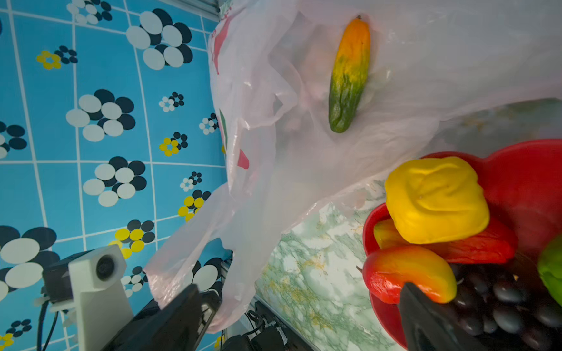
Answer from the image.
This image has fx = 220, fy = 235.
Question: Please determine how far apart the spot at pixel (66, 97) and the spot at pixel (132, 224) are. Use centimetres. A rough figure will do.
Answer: 29 centimeters.

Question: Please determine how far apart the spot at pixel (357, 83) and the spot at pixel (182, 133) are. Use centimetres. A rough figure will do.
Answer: 51 centimeters.

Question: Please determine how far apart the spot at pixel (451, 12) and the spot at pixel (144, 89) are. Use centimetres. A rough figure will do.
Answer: 61 centimeters.

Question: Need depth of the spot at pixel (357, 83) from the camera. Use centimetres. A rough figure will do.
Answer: 26 centimeters.

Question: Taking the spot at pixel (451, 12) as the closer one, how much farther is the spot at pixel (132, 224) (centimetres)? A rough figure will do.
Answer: 35 centimeters.

